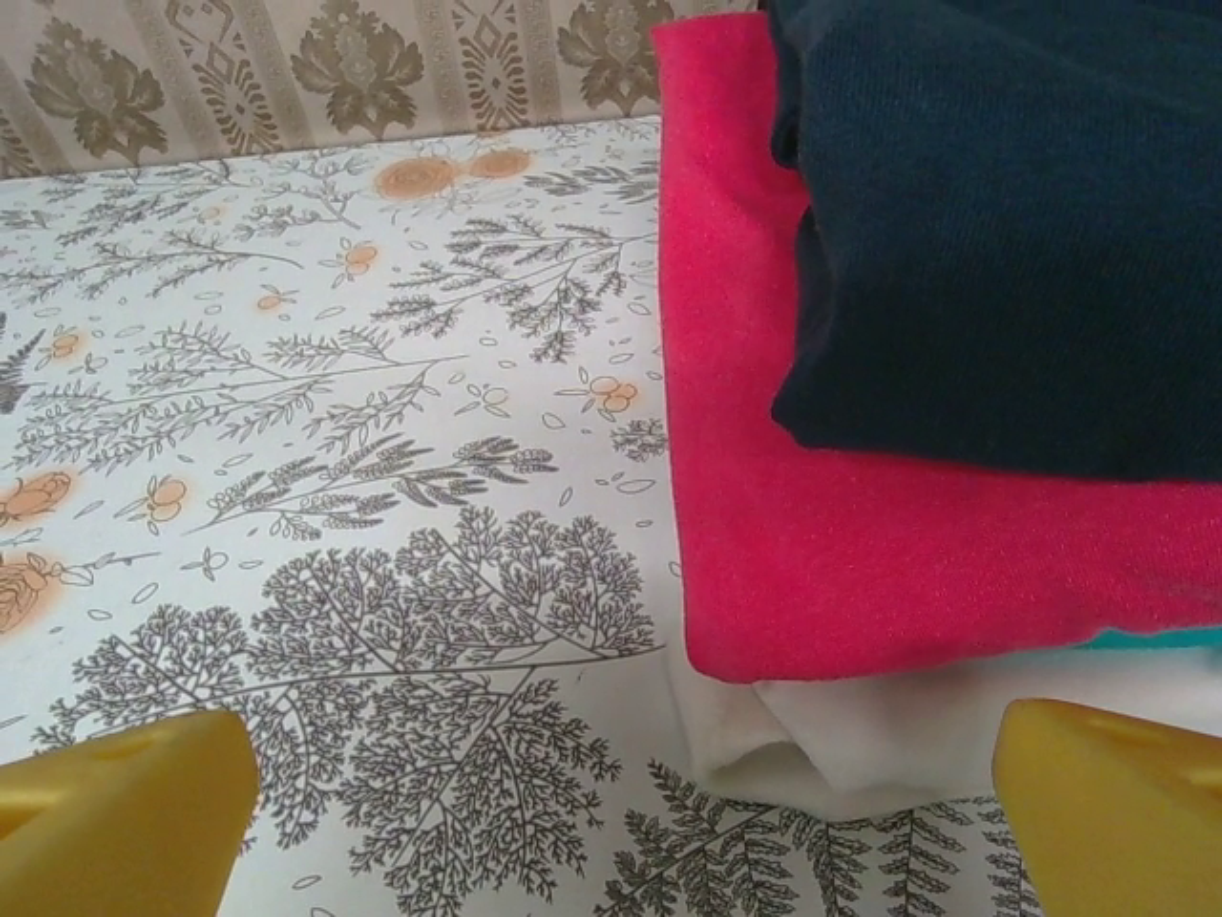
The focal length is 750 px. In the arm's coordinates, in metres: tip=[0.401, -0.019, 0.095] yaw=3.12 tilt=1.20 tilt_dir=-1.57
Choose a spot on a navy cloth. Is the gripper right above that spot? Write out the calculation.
Navy cloth: at (1007, 163)
Spot straight below the gripper: (652, 900)
Gap right in the picture ≈ 0.046 m
Gap up in the picture ≈ 0.040 m
Picture right, in the arm's axes = (cos(yaw), sin(yaw)) = (cos(3.12), sin(3.12)) = (-1.000, 0.022)
Picture up, in the arm's axes = (-sin(yaw), cos(yaw)) = (-0.022, -1.000)
Move = gap right × picture right + gap up × picture up = 0.046 × (-1.000, 0.022) + 0.040 × (-0.022, -1.000) = (-0.047, -0.039) m
New position = tip + move = (0.401, -0.019) + (-0.047, -0.039) = (0.354, -0.058) m
Distance to move = √((-0.047)² + (-0.039)²) = 0.061 m
Lined up (within 0.02 m)? 0.061 ≥ 0.02, so no
